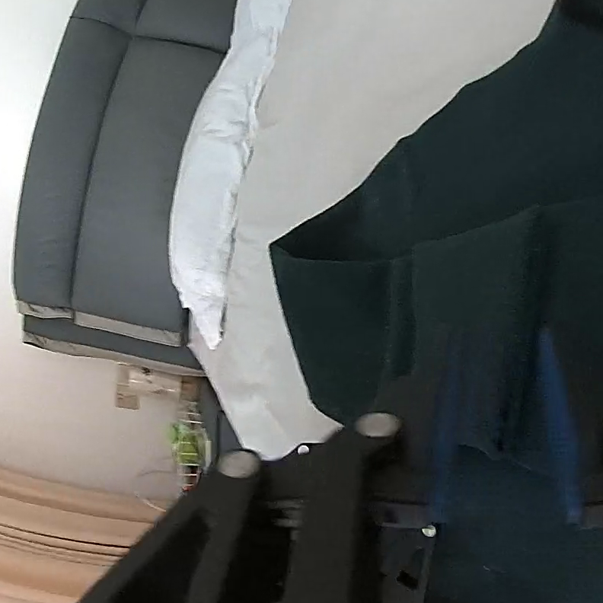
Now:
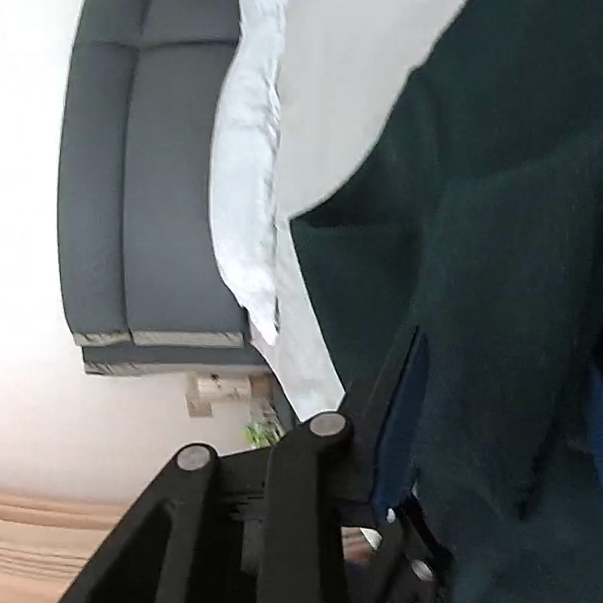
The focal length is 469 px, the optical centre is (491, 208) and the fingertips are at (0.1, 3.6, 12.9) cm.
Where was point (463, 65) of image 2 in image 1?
[441, 145]
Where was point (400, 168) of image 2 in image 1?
[378, 214]
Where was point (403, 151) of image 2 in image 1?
[383, 201]
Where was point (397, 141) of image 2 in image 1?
[378, 192]
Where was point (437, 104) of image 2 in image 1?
[416, 170]
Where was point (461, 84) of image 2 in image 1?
[437, 159]
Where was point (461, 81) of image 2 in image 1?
[438, 157]
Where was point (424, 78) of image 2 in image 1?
[409, 148]
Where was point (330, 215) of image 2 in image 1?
[316, 242]
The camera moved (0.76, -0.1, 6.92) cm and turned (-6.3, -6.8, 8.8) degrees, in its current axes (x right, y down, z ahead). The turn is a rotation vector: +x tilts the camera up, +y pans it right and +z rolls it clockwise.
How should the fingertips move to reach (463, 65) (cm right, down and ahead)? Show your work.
Same point in image 1: (441, 145)
Lens distortion: too large to triangulate
Depth by eye ~ 18.7 cm
Right of the camera ~ -1.1 cm
Down from the camera ~ -5.9 cm
Offset = (right, down, depth) - fingertips = (-1.1, -5.9, 18.7) - (0.1, 3.6, 12.9) = (-1.2, -9.5, 5.8) cm
Would the fingertips close on that exact spot? no
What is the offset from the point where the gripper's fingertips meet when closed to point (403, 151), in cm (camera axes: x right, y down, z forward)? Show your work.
Same point in image 1: (383, 201)
Lens distortion: small
With the camera's turn undone = (383, 201) rotated by (6.3, 6.8, -8.8) degrees = (436, 162)
Shift in x = 436 - 403 = 33 px
Pixels from centre = 436 - 491 = -55 px
Depth = (focal length * move right - pixels from centre * move ahead) / shift = (469 * 0.76 - (-55) * 6.92) / 33 = (356.44 - (-380.6)) / 33 = 737.04 / 33 = 22.3 cm
Right of the camera = (x - centre x) * depth / focal length = (403 - 491) * 22.3 / 469 = -4.2 cm
Down from the camera = (y - centre y) * depth / focal length = (151 - 208) * 22.3 / 469 = -2.7 cm
Offset = (right, down, depth) - fingertips = (-4.2, -2.7, 22.3) - (0.1, 3.6, 12.9) = (-4.3, -6.3, 9.4) cm
Would the fingertips close on that exact spot? no
